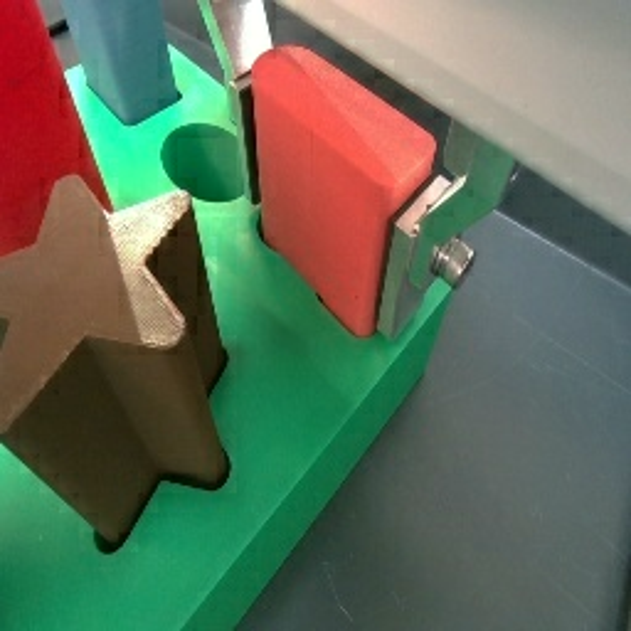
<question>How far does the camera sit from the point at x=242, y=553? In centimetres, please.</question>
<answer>10.3</answer>
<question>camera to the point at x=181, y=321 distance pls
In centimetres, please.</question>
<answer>7.5</answer>
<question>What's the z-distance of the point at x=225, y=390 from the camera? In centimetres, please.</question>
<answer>12.6</answer>
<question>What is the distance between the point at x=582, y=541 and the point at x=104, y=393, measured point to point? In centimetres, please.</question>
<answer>17.7</answer>
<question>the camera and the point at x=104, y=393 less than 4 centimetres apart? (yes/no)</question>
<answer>No</answer>
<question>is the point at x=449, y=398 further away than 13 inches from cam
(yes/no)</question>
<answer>No</answer>
